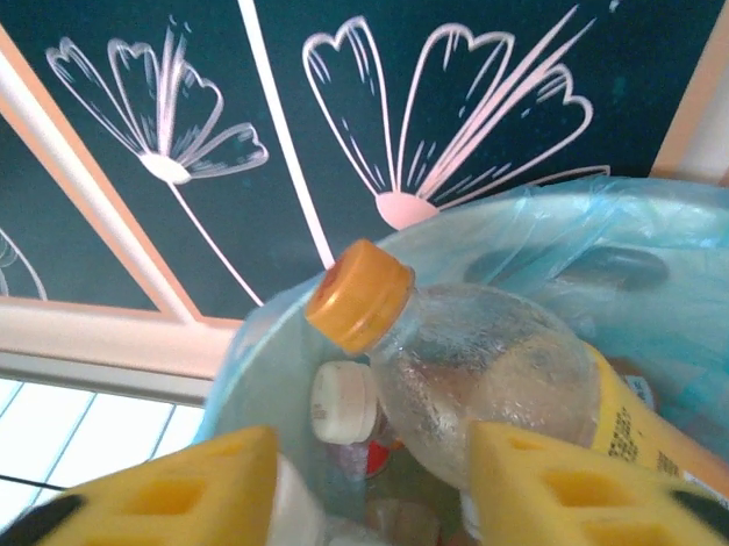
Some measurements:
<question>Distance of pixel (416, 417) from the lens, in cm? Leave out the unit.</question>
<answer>13.4</answer>
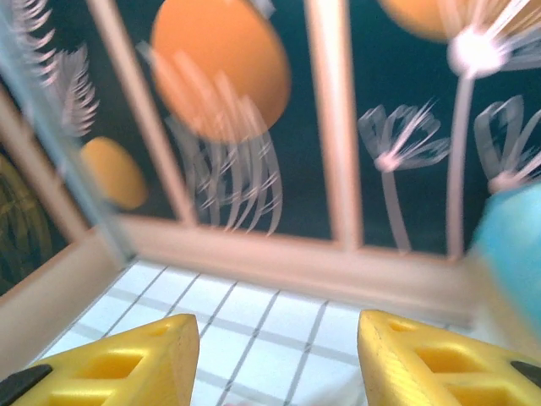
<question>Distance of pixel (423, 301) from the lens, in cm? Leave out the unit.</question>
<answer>57.8</answer>
